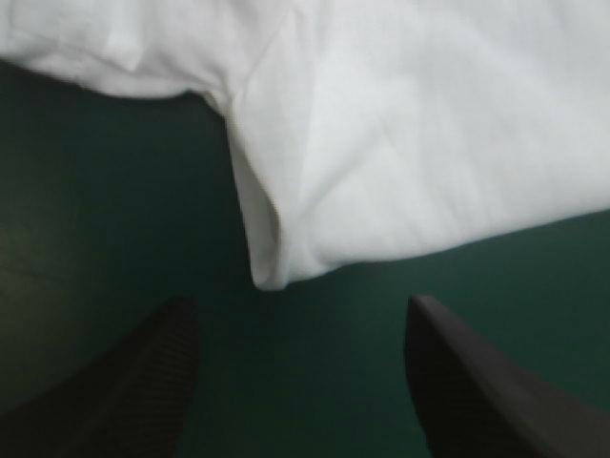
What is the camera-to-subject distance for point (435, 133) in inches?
6.38

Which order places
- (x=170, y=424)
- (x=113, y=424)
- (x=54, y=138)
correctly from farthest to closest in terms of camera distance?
(x=54, y=138)
(x=170, y=424)
(x=113, y=424)

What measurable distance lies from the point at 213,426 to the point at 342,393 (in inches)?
1.82

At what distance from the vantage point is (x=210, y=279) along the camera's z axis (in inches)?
6.16

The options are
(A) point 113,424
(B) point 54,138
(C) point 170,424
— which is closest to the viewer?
(A) point 113,424

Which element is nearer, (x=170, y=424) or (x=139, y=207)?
(x=170, y=424)

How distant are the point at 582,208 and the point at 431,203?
0.061 meters

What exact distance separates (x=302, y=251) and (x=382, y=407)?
2.67 inches

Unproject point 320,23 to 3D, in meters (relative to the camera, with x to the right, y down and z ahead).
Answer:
(0.006, -0.058, 0.151)

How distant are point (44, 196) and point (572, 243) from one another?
18.3 cm

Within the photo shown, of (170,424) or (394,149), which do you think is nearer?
(170,424)

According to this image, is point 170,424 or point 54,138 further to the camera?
point 54,138

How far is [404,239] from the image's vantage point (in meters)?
0.161

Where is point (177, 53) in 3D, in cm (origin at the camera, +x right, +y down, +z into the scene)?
(-3.8, -4.6, 14.5)

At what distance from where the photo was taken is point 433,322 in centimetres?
10.0

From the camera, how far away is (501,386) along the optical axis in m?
0.077

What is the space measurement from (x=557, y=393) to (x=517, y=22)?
0.430 ft

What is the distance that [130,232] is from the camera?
0.150 metres

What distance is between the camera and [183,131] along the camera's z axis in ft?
0.487

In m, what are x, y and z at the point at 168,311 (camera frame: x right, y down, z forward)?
(-0.030, 0.024, 0.105)

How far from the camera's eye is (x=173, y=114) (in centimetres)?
14.7

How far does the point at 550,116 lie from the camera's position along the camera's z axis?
16.8 cm

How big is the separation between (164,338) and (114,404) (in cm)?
2.3
